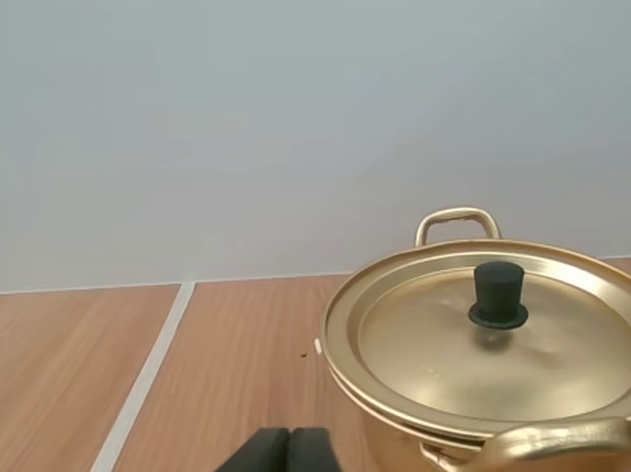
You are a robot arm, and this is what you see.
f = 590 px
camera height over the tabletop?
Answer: 0.23 metres
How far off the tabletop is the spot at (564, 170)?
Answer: 0.08 metres
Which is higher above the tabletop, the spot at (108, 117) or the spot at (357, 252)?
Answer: the spot at (108, 117)
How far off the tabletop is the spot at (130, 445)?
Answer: 0.00 metres
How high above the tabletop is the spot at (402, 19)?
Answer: 0.19 metres
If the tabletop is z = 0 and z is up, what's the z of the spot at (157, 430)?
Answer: 0.00 metres
